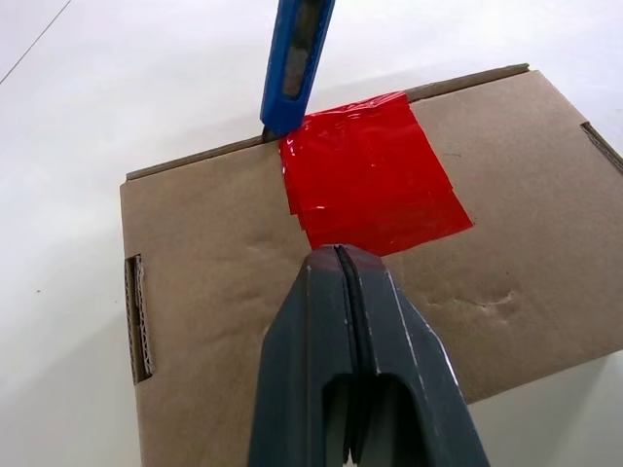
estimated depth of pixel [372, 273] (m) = 0.074
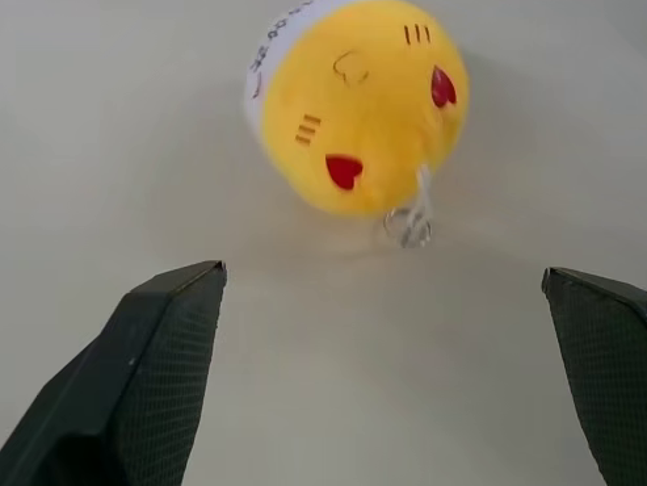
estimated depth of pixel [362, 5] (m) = 0.168
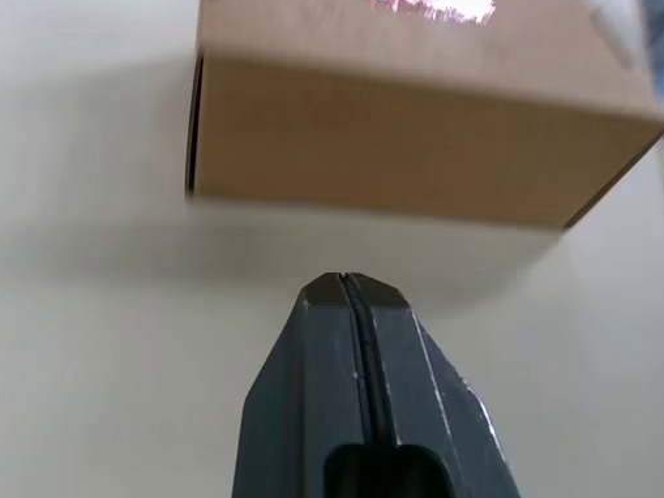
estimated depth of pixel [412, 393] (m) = 0.062
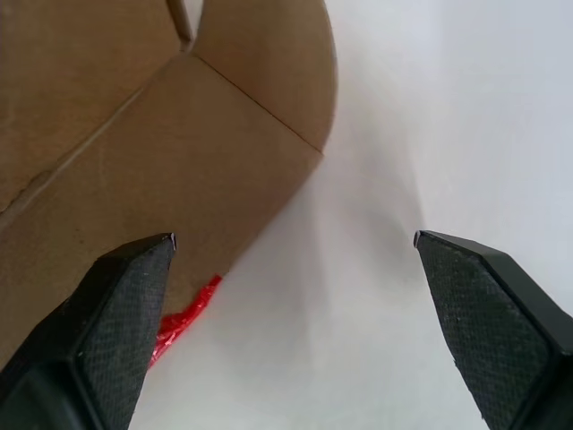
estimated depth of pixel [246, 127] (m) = 0.123
